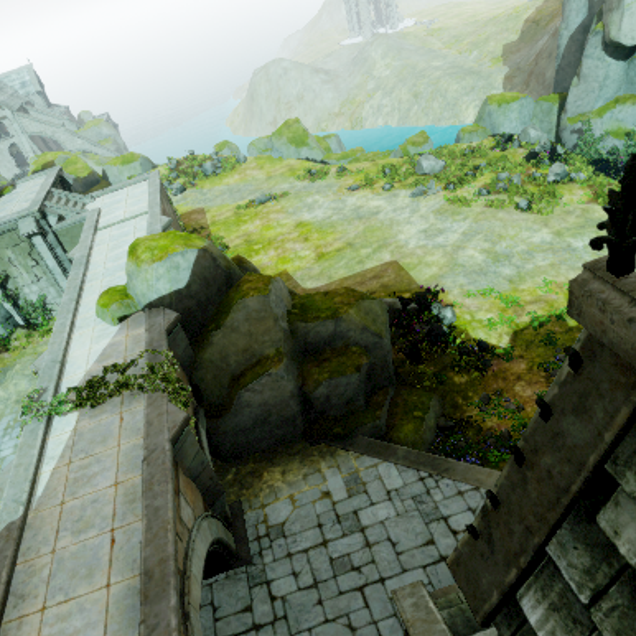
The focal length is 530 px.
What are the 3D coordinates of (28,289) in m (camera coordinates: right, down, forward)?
(-16.46, -1.61, 29.39)

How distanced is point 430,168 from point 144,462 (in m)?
27.5

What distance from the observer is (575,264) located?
939 inches

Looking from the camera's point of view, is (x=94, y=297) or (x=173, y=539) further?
(x=94, y=297)

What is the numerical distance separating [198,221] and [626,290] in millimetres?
35778

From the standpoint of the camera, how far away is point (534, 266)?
950 inches

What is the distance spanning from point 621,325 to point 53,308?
3162cm

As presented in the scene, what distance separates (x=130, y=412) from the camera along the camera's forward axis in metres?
13.6

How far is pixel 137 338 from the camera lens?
16.7m

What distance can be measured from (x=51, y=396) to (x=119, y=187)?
20.0 metres

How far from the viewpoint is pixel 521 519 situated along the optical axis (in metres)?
4.93

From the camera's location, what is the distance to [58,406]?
14649 mm

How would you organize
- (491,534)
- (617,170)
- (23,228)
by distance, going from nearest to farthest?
(491,534)
(23,228)
(617,170)

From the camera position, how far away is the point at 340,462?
1676cm

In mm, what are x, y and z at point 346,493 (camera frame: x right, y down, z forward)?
(865, 5356, 15695)

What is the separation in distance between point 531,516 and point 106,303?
647 inches

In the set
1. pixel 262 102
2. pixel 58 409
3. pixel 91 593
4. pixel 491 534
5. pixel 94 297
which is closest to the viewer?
pixel 491 534

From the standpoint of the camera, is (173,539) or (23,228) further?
(23,228)

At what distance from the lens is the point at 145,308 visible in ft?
58.3

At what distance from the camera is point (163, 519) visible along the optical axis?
10.1m

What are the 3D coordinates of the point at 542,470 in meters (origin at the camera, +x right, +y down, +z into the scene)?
(2.02, 1.38, 4.76)

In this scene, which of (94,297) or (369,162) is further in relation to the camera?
(369,162)

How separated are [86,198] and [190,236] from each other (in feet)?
52.7
